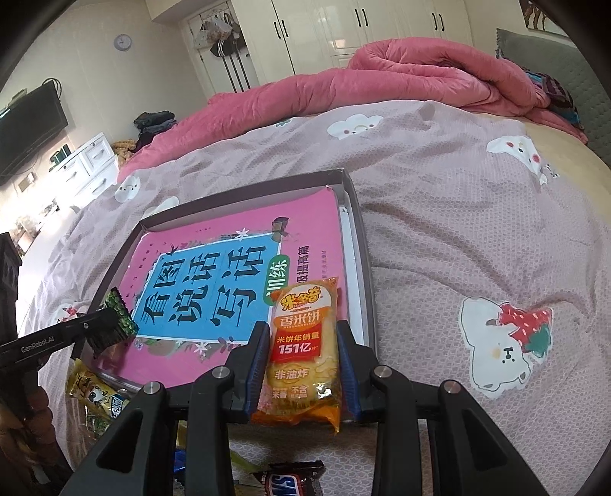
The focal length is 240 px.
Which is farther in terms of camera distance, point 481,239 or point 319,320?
point 481,239

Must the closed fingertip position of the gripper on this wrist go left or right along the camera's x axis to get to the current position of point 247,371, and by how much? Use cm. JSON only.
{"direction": "left", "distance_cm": 2.1}

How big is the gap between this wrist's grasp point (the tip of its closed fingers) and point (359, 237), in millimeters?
82

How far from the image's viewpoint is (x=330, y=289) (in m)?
0.137

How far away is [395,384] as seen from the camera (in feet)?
0.228

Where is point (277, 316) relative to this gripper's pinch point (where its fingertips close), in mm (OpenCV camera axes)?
(-15, -9, 0)

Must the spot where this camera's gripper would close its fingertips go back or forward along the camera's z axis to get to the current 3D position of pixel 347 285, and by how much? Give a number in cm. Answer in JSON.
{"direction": "forward", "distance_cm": 3.8}

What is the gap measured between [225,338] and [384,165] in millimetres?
241

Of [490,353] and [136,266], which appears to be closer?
[490,353]

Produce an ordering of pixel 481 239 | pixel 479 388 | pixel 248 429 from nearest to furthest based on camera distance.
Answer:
pixel 479 388, pixel 248 429, pixel 481 239

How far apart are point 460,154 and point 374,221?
17.7 cm

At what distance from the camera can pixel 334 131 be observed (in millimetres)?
346

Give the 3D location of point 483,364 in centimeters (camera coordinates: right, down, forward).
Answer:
(11.1, 6.0, 10.3)

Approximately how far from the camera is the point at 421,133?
28.4 cm

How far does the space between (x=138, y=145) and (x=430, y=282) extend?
2.062 meters

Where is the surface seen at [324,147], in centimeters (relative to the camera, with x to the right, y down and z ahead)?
(3.1, -17.4, 31.0)

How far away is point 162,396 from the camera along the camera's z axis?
0.061 metres

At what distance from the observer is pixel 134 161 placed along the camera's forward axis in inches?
22.49

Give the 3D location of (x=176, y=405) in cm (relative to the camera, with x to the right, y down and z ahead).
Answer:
(-4.4, 4.8, 6.2)

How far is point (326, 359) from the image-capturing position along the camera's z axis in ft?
0.336

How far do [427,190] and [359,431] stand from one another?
20.2 centimetres

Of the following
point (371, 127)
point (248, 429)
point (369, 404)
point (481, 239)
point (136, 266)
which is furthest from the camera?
point (371, 127)

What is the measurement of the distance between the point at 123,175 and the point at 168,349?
2.290 ft

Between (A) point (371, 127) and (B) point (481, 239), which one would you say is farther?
(A) point (371, 127)

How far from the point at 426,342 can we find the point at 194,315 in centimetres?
18.0

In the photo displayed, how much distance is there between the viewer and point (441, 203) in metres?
0.180

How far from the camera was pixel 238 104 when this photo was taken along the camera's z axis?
54.8 cm
